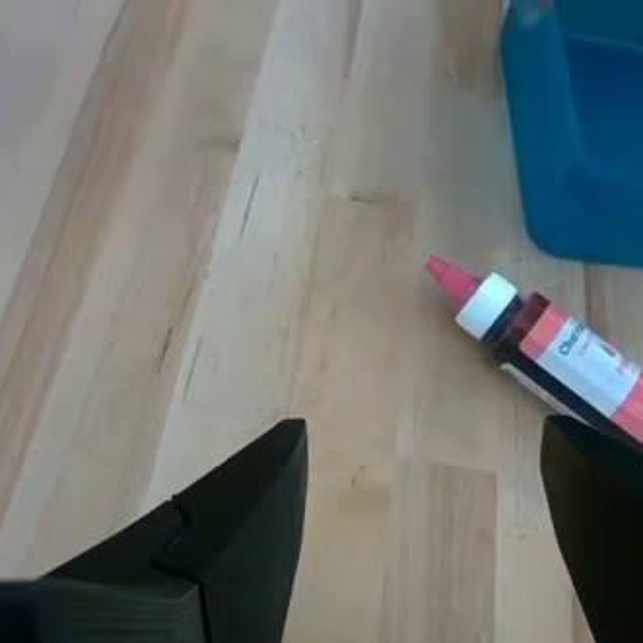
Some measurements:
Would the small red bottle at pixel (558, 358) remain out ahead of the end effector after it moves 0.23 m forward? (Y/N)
N.

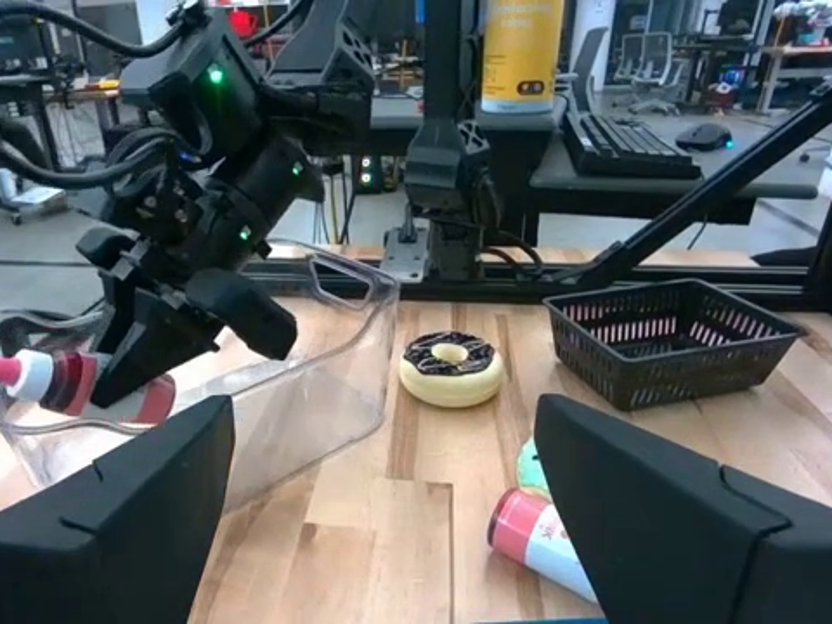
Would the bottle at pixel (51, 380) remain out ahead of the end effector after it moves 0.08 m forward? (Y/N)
Y.

